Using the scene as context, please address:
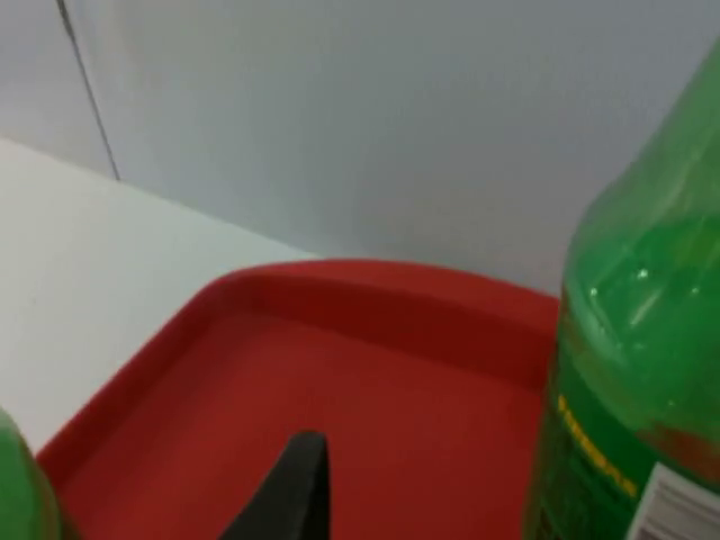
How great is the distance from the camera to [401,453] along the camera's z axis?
0.274 m

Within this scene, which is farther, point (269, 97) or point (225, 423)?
point (269, 97)

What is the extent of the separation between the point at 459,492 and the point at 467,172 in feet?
0.423

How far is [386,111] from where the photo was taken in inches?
11.55

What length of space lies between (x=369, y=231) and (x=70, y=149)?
0.234m

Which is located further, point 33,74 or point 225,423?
point 33,74

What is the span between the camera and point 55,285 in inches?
14.45

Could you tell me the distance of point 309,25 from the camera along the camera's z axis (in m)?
0.290

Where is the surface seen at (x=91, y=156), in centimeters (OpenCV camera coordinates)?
(-17.2, -8.6, 44.5)

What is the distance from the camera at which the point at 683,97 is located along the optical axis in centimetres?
22.1

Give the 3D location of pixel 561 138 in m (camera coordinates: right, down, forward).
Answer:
(0.075, -0.056, 0.255)

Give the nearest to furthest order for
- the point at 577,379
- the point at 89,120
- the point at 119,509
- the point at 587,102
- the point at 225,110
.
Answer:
the point at 577,379 < the point at 587,102 < the point at 119,509 < the point at 225,110 < the point at 89,120

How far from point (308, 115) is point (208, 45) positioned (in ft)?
0.199

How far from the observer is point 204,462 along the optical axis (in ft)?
0.903

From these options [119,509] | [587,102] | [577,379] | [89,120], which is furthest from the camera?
[89,120]

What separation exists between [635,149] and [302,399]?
165 millimetres

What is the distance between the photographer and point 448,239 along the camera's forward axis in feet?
1.036

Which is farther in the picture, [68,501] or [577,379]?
[68,501]

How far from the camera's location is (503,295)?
29.9 centimetres

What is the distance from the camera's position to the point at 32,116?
45.8 cm

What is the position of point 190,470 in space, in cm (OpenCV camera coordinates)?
(-6.6, 7.2, 27.3)

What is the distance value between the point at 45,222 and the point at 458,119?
26.7cm

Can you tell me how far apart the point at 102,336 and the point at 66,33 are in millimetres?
177
